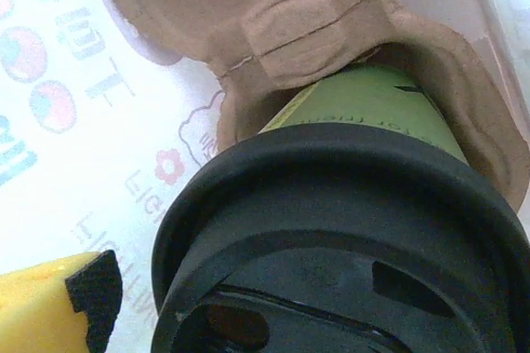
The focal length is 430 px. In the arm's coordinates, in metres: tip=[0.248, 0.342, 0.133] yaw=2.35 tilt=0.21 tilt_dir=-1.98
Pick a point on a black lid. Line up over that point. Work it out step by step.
Black lid: pixel (350, 246)
Going straight down, the gripper lands at: (324, 273)
Error right in the picture ≈ 0.005 m
Error up in the picture ≈ 0.018 m
Picture right, in the arm's axes = (cos(yaw), sin(yaw)) = (cos(2.35), sin(2.35)) = (-0.703, 0.711)
Picture up, in the arm's axes = (-sin(yaw), cos(yaw)) = (-0.711, -0.703)
Move = error right · picture right + error up · picture up = 0.005 · (-0.703, 0.711) + 0.018 · (-0.711, -0.703) = (-0.016, -0.009) m
Goal = tip + move = (0.248, 0.342) + (-0.016, -0.009) = (0.232, 0.333) m
Distance to move = √((-0.016)² + (-0.009)²) = 0.018 m
Lined up already (within 0.02 m)? 0.018 < 0.02, so yes
